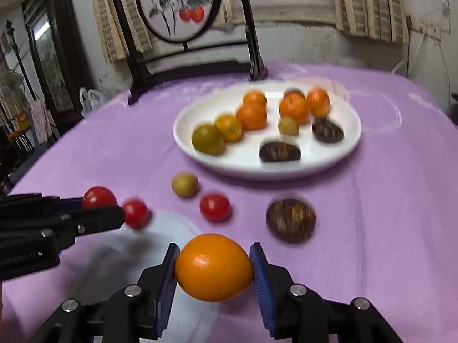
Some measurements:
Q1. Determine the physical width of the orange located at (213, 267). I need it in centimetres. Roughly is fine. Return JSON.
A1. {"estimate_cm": 4}

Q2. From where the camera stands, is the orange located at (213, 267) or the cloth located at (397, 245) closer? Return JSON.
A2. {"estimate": "orange"}

